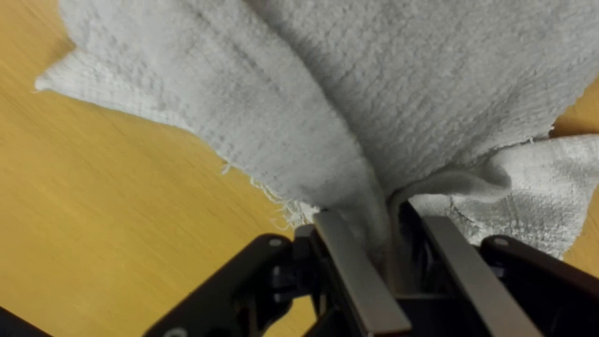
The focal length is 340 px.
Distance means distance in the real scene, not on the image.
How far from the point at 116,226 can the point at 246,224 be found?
116 millimetres

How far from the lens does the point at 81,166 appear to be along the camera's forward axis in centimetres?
25.2

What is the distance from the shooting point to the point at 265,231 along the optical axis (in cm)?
25.5

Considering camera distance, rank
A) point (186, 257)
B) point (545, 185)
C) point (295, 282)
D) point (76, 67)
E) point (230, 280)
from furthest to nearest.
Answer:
point (186, 257) → point (76, 67) → point (545, 185) → point (295, 282) → point (230, 280)

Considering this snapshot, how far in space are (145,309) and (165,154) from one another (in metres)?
0.205

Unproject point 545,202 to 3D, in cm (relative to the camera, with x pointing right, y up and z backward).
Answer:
(11.7, -1.5, -16.5)

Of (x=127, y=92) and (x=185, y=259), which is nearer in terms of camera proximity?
(x=127, y=92)

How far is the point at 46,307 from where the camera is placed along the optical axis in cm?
38.7

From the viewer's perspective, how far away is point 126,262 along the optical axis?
1.015ft

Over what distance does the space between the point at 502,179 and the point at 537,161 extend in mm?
19

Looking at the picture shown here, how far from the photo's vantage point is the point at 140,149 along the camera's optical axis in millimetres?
233

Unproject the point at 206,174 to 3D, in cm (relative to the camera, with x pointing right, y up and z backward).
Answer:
(-6.5, -0.3, -23.4)

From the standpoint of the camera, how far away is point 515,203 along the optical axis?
167mm

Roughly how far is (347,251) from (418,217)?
0.051m

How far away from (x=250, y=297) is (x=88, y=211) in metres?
0.243

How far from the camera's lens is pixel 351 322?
0.080m

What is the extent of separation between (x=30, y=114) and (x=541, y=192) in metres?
0.309

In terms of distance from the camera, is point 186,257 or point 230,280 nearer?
point 230,280

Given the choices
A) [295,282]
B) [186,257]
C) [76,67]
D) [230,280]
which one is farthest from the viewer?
[186,257]

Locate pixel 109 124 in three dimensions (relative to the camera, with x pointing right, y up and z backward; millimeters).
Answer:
(-126, 30, -226)

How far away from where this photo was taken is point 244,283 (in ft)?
0.311

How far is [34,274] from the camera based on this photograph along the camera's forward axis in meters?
0.350

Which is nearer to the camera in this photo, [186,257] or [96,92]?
[96,92]
